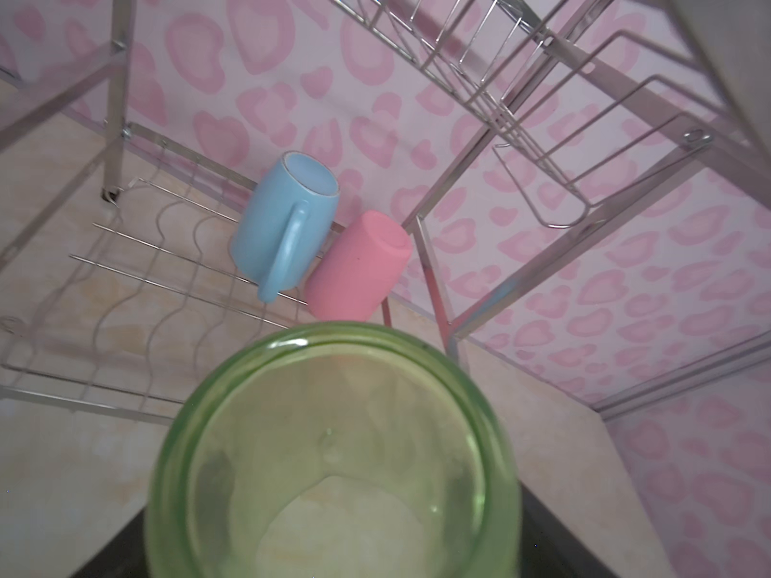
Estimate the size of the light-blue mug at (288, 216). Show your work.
Physical span ≈ 12.0 cm
Opposite edges: (255, 283), (316, 160)
Apparent span = √((316 - 255)² + (283 - 160)²) = 137 px
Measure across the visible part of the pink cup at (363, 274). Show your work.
Physical span ≈ 6.9 cm
Opposite edges: (328, 250), (389, 293)
Apparent span = √((389 - 328)² + (293 - 250)²) = 75 px
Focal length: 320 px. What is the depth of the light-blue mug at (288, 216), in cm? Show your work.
Distance from the camera = focal length · physical span / apparent span = 320 · 12.0 / 137 = 28.0 cm
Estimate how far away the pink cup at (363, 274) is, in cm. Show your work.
Distance from the camera = focal length · physical span / apparent span = 320 · 6.9 / 75 = 29.4 cm
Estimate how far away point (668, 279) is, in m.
0.505
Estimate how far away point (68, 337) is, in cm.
25.6
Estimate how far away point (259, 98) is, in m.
0.391
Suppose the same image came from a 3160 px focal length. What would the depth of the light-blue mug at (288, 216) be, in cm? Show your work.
Distance from the camera = focal length · physical span / apparent span = 3160 · 12.0 / 137 = 276.8 cm
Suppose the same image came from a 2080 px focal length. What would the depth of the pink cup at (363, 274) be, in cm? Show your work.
Distance from the camera = focal length · physical span / apparent span = 2080 · 6.9 / 75 = 191.4 cm
